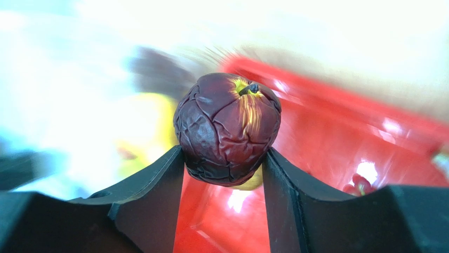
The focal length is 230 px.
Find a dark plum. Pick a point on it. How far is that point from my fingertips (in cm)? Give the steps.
Where the fingertips would meet: pixel (220, 151), depth ≈ 14.9 cm
Dark plum: pixel (226, 129), depth ≈ 11.5 cm
Ahead = object depth - fingertip depth = 11.5 - 14.9 = -3.4 cm
Right of the fingertips ≈ 0.3 cm
Down from the fingertips ≈ -1.5 cm
Distance = √(ahead² + right² + down²) = √((-3.4)² + 0.3² + (-1.5)²) = 3.7 cm
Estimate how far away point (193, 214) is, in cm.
35.2
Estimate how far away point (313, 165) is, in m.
0.314
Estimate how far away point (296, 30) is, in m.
0.339
